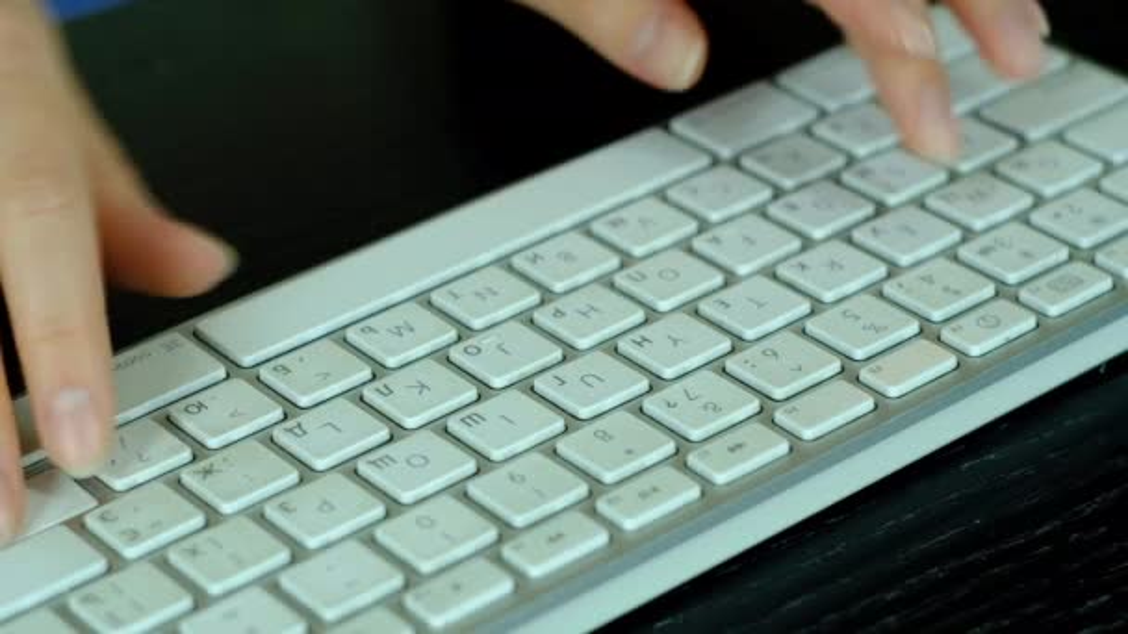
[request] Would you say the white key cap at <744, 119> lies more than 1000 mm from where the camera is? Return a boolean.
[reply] false
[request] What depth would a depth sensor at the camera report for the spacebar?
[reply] approx. 510 mm
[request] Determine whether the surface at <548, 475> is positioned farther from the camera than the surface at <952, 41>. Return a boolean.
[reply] false
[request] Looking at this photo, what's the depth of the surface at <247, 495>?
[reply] approx. 449 mm
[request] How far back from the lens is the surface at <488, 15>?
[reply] approx. 614 mm
